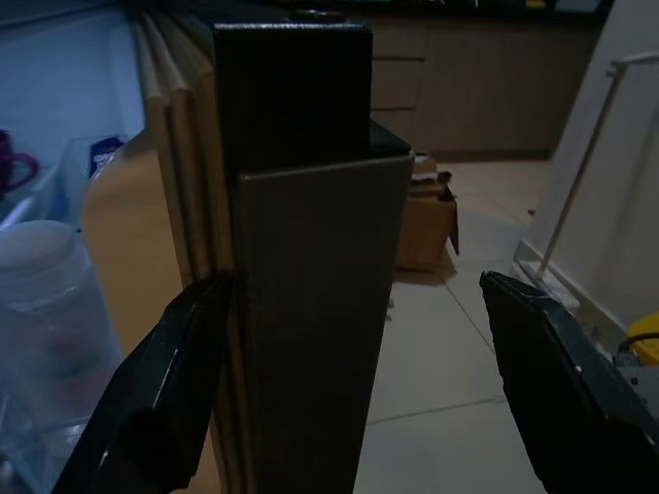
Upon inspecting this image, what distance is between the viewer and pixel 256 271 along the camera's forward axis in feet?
0.329

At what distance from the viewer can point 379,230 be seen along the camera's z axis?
0.353 feet

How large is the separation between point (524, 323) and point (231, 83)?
0.075 meters

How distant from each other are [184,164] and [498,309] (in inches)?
3.02

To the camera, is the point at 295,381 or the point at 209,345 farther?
the point at 295,381

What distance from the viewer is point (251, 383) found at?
0.115 meters

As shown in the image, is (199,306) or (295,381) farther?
(295,381)

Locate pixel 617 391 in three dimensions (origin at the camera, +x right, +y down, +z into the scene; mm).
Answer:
(47, 23, 66)

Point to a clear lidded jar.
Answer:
(41, 310)

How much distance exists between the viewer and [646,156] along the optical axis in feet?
3.003

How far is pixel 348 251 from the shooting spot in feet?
0.357

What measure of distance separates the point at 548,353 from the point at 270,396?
0.244ft

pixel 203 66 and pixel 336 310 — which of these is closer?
pixel 203 66

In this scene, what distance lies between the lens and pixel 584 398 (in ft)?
0.219

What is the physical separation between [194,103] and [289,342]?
0.228 feet

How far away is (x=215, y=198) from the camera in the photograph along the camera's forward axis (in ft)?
0.304

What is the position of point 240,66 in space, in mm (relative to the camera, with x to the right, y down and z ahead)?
(-16, -34, 78)

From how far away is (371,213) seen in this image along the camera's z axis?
104 millimetres
